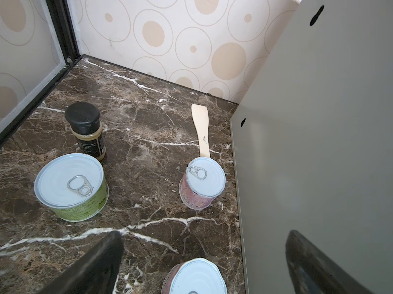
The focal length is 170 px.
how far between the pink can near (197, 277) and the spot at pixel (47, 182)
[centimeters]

22.3 cm.

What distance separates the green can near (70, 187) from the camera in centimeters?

22.5 cm.

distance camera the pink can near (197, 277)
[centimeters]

20.9 cm.

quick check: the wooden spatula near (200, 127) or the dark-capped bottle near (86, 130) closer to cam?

The dark-capped bottle.

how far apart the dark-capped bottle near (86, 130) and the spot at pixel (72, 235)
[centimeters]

14.4 cm.

